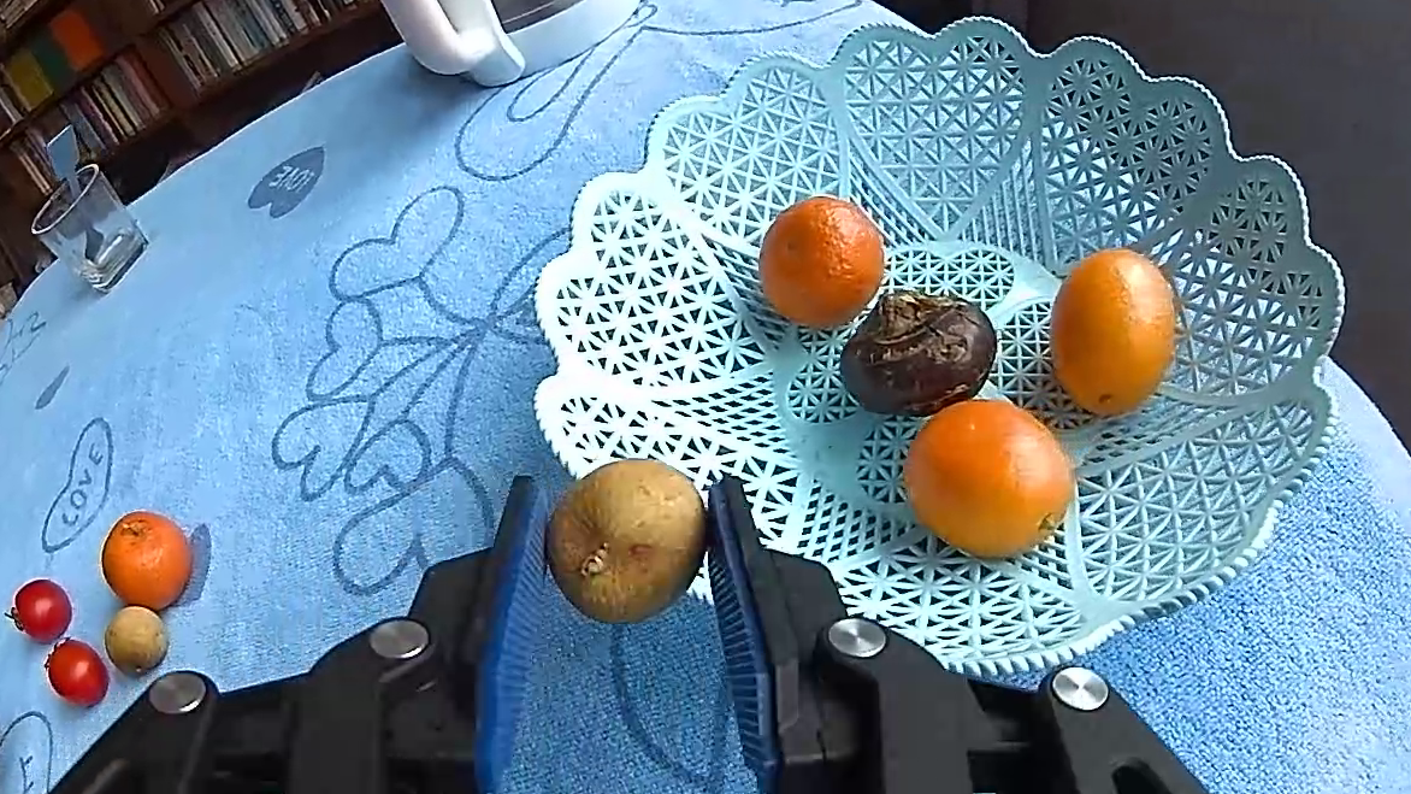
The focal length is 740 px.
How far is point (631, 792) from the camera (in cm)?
15.0
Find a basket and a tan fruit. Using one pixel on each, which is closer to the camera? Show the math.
Basket: pixel (990, 104), depth ≈ 22.6 cm
Tan fruit: pixel (627, 540), depth ≈ 11.2 cm
Comparison: 11.2 < 22.6
Closer: tan fruit
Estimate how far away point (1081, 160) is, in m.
0.207
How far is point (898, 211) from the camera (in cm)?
24.4
